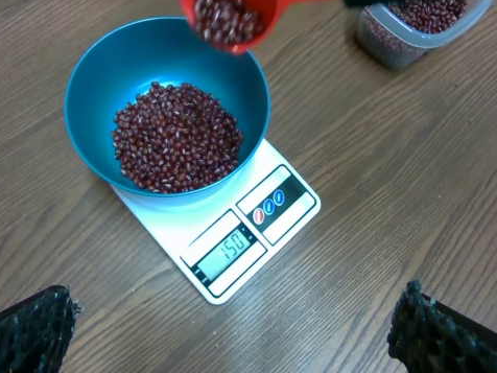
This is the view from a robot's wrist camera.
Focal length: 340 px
<question>How much more must the gripper move forward for its fingers to be level with the white scale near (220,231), in inches? No need to be exact.</question>
<answer>8 inches</answer>
<question>Test item: indicate whether the blue bowl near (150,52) is located left or right of the gripper.</question>
<answer>left</answer>
<question>does the gripper's pointing line pass within 2 inches of the scoop
True or false?</question>
<answer>false</answer>
<question>Does aligning the hand with the white scale involve moving right? True or false?</question>
<answer>false</answer>
<question>Up or down in my own frame, to aim at the blue bowl?</question>
<answer>up</answer>
